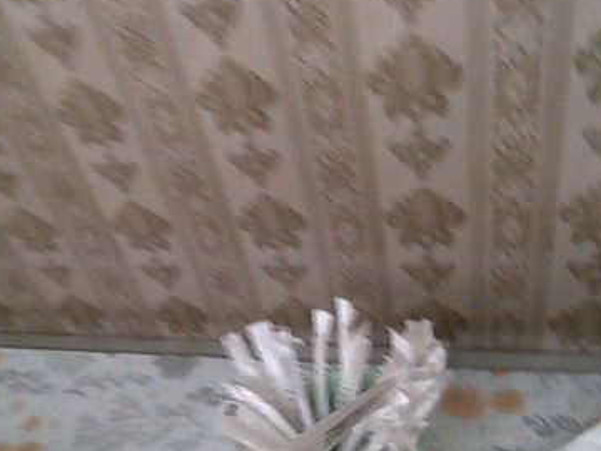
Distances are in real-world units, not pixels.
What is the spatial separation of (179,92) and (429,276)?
11.38 inches

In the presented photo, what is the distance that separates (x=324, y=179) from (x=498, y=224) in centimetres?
15.4

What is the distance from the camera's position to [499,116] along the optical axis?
0.519 meters

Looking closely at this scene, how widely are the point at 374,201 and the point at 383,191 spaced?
14 millimetres

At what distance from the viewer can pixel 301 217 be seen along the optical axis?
2.038 feet

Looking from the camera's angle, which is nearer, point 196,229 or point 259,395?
point 259,395

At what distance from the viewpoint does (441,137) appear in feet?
1.775

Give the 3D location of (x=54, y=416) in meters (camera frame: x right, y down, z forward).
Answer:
(-0.279, 0.216, 0.698)

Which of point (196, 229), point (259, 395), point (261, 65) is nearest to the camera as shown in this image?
point (259, 395)

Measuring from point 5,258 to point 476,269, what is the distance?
52.9cm

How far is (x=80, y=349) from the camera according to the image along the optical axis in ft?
2.542

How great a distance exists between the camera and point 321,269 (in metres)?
0.661

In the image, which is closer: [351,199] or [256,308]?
[351,199]

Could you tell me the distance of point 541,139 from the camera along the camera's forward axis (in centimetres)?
52.6

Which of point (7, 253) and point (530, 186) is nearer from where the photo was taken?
point (530, 186)

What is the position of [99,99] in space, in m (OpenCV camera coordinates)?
(-0.178, -0.111, 0.575)

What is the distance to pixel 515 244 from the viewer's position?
597 millimetres

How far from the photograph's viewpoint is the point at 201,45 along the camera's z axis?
0.524 m

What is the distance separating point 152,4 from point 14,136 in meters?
0.216

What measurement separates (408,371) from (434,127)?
0.731ft

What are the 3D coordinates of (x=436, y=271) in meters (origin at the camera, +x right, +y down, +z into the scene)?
(0.127, 0.045, 0.633)

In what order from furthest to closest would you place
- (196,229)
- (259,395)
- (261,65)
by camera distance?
(196,229)
(261,65)
(259,395)

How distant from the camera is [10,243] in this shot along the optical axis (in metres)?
0.730
